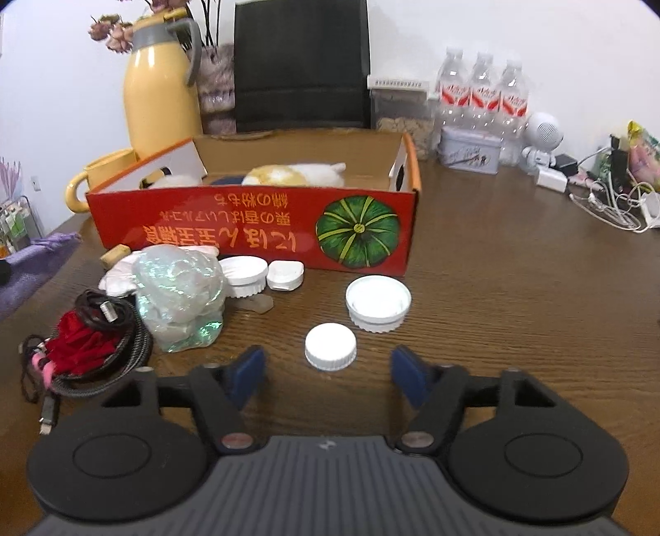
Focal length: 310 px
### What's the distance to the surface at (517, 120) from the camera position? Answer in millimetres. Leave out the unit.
459

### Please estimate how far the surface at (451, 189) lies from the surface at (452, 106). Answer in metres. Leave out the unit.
0.230

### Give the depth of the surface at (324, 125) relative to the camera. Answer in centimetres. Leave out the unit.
51.3

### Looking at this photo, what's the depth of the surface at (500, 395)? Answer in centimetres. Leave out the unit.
7.0

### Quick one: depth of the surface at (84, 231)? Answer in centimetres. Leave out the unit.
34.3

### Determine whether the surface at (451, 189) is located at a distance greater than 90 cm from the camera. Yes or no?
no

